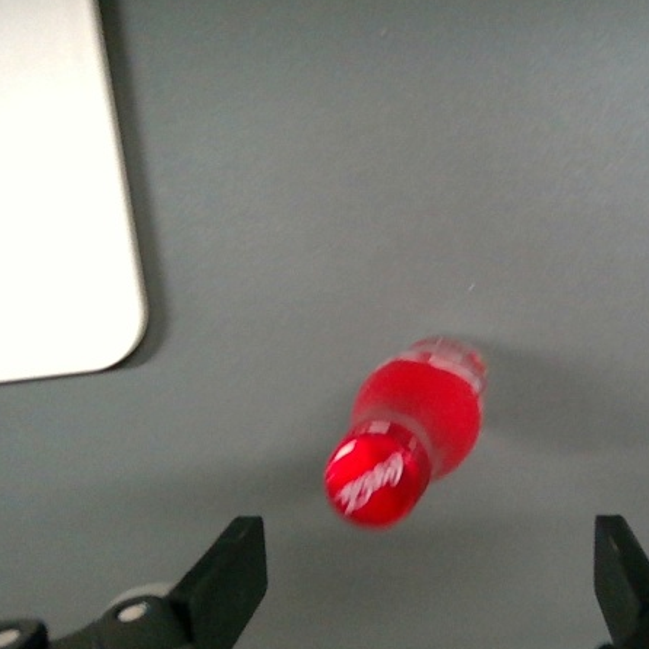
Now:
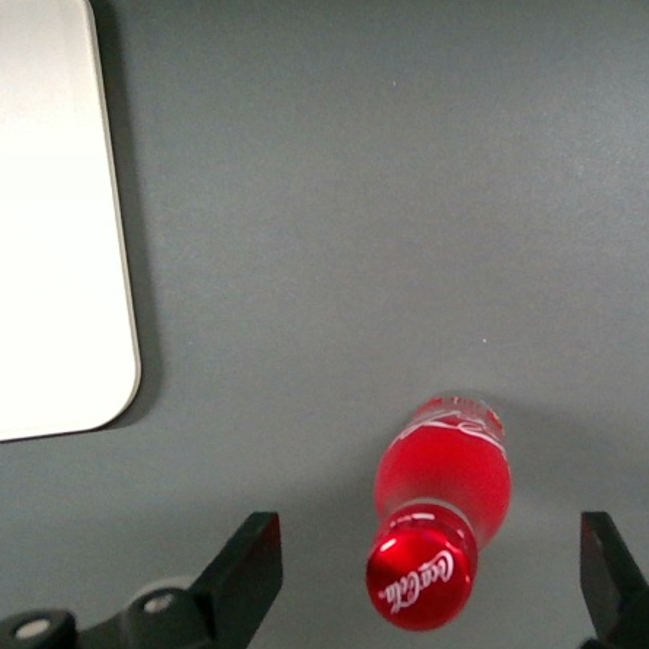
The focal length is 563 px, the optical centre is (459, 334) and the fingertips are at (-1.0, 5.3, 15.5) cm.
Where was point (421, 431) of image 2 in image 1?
[395, 363]
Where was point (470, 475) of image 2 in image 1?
[435, 401]
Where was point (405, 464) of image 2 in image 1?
[375, 389]
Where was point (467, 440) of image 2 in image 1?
[436, 372]
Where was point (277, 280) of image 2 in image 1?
[272, 228]
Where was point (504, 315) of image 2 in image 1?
[491, 262]
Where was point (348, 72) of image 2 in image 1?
[337, 20]
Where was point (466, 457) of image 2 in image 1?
[432, 386]
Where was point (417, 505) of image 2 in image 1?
[372, 422]
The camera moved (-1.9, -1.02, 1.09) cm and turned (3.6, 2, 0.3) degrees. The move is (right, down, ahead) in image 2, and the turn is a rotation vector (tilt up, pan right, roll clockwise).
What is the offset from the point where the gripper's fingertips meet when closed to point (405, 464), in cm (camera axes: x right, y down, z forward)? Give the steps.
Match in image 1: (375, 389)
Lens distortion: small
Corrected for the turn = (375, 389) rotated by (-3.6, -2, -0.3) degrees = (354, 426)
Disparity in x = 354 - 405 = -51 px
Pixels from centre = 354 - 459 = -105 px
Depth = (focal length × move right - pixels from centre × move ahead) / disparity = (563 × (-1.9) - (-105) × 1.09) / (-51) = (-1069.7 - (-114.45)) / (-51) = -955.25 / (-51) = 18.7 cm
Right of the camera = (x - centre x) × depth / focal length = (405 - 459) × 18.7 / 563 = -1.8 cm
Down from the camera = (y - centre y) × depth / focal length = (464 - 334) × 18.7 / 563 = 4.3 cm
Offset = (right, down, depth) - fingertips = (-1.8, 4.3, 18.7) - (-1.0, 5.3, 15.5) = (-0.8, -1.0, 3.2) cm
If I closed now, would that point be between the fingertips? no
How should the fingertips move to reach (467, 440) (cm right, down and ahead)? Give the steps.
Match in image 1: (436, 372)
Lens distortion: small
Corrected for the turn = (436, 372) rotated by (-3.6, -2, -0.3) degrees = (416, 408)
Disparity in x = 416 - 467 = -51 px
Pixels from centre = 416 - 459 = -43 px
Depth = (focal length × move right - pixels from centre × move ahead) / disparity = (563 × (-1.9) - (-43) × 1.09) / (-51) = (-1069.7 - (-46.87)) / (-51) = -1022.83 / (-51) = 20.1 cm
Right of the camera = (x - centre x) × depth / focal length = (467 - 459) × 20.1 / 563 = 0.3 cm
Down from the camera = (y - centre y) × depth / focal length = (440 - 334) × 20.1 / 563 = 3.8 cm
Offset = (right, down, depth) - fingertips = (0.3, 3.8, 20.1) - (-1.0, 5.3, 15.5) = (1.3, -1.5, 4.6) cm
If I closed now, would that point be between the fingertips? no
